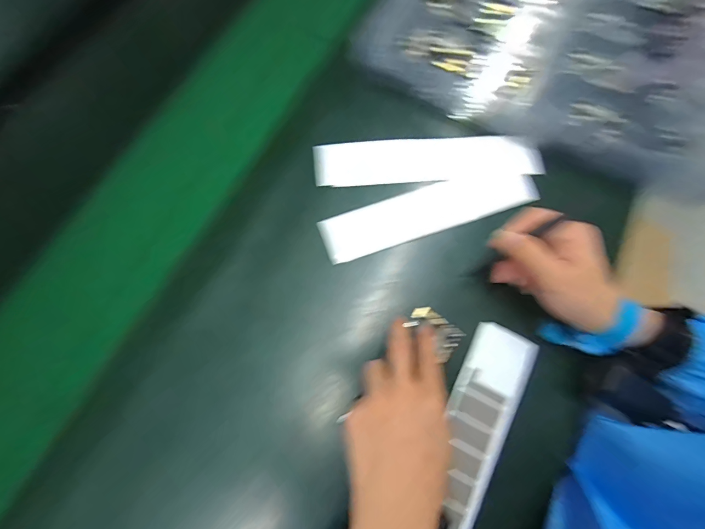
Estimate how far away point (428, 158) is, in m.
0.370
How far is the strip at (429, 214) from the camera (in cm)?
35.9
